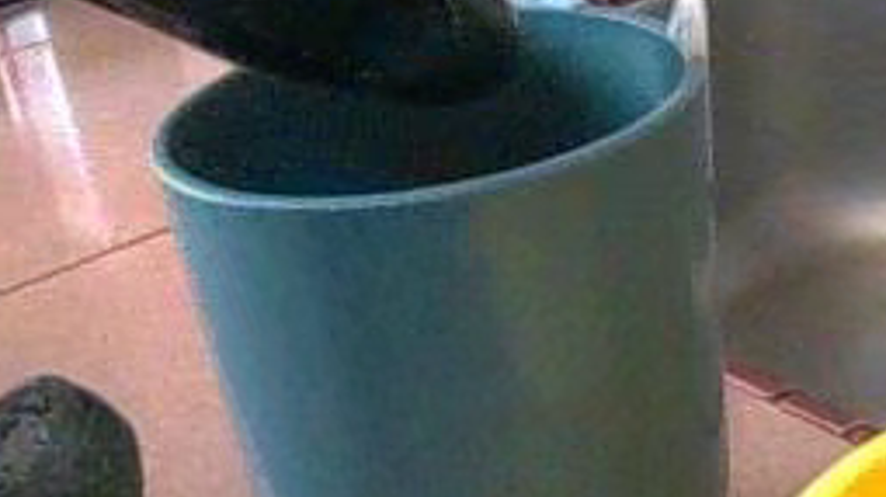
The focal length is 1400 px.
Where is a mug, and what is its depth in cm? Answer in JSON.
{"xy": [453, 300], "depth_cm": 17.8}
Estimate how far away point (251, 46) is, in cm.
21.1
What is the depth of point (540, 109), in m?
0.229
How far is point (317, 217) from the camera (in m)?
0.170
